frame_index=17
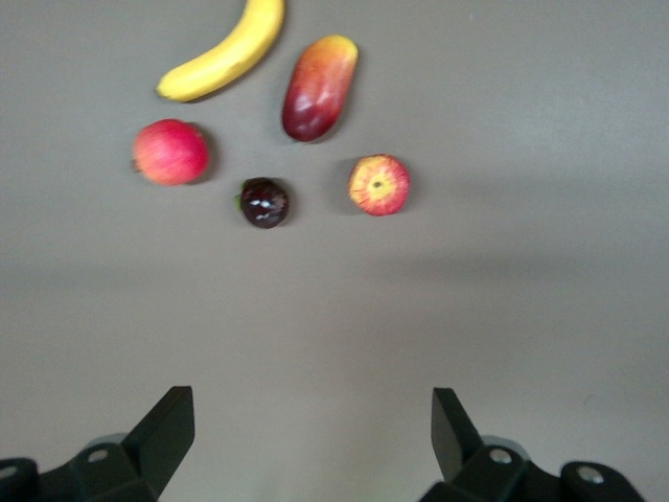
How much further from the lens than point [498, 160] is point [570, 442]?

3.6 inches

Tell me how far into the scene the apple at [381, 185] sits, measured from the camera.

17.5 inches

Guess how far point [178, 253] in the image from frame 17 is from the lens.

21.3 inches

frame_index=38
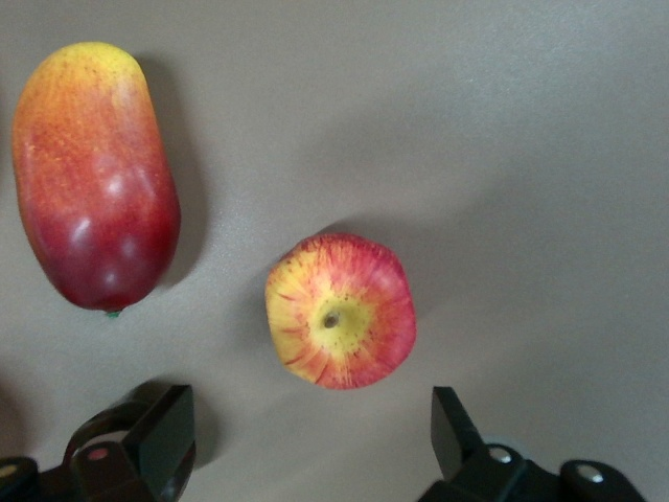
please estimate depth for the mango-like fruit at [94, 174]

6.6 inches

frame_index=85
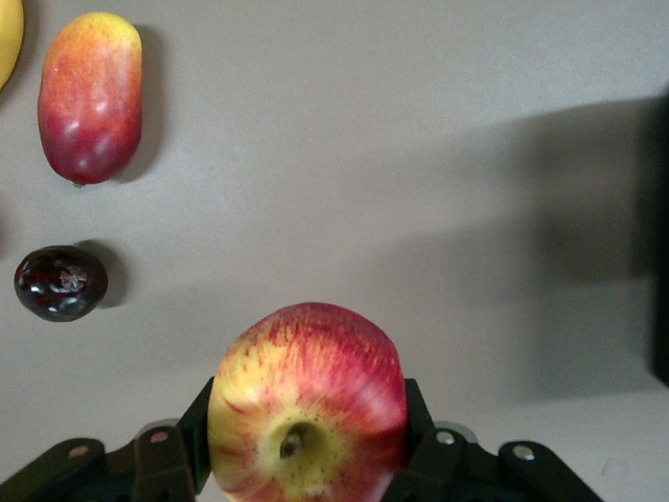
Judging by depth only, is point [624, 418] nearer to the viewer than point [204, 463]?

No

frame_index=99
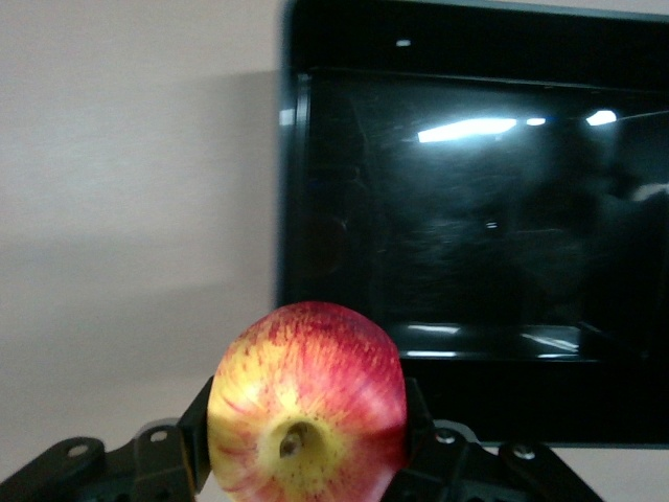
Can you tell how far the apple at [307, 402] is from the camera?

4.4 inches

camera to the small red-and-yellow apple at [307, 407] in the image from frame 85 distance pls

4.5 inches

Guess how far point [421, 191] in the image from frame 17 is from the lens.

20.0 inches

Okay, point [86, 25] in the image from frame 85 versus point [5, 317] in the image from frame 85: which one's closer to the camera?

Point [86, 25] in the image from frame 85

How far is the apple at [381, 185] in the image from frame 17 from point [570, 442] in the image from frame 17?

18.8 inches

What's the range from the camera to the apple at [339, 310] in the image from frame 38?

6.6 inches

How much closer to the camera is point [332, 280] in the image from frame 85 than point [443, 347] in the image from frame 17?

8.1 inches

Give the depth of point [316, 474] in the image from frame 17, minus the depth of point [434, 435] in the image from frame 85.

19.8 inches

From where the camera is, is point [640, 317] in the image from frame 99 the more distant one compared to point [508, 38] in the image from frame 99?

Yes

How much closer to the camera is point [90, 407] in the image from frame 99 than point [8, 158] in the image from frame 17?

7.3 inches

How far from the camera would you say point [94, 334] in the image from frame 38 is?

9.1 inches

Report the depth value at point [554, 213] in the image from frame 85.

13.3 inches

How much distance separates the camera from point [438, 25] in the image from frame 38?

8.3 inches

